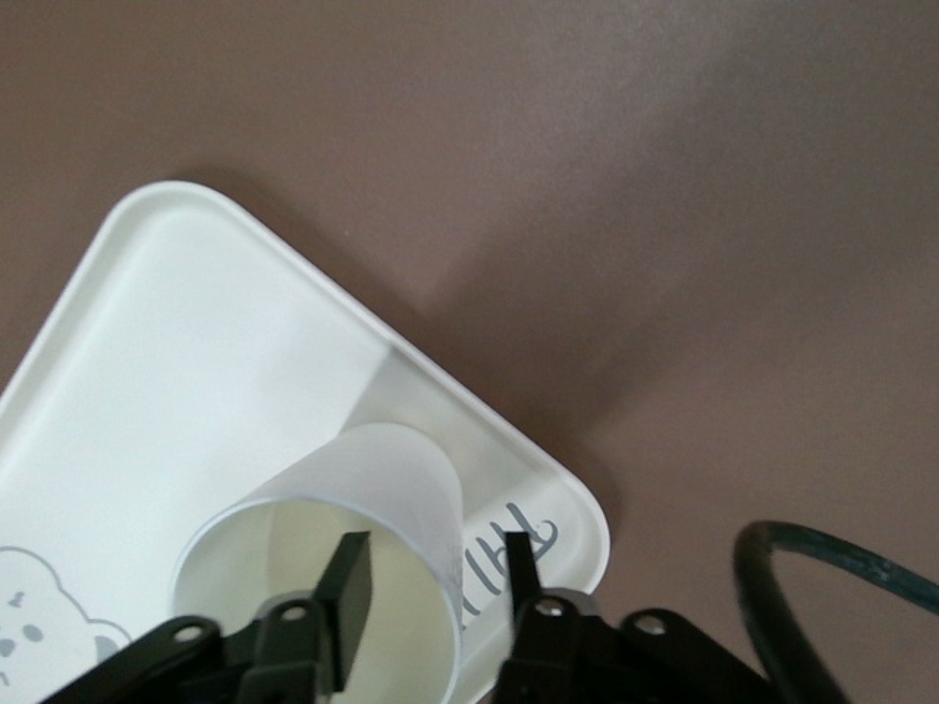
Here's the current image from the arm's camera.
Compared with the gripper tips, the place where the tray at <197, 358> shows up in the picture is higher.
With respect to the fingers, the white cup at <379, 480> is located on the left.
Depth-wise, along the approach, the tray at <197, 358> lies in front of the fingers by 2.4 inches.
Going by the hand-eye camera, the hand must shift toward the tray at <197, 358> up.
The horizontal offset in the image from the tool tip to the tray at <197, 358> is 3.7 inches to the left.
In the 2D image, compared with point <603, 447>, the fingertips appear lower.
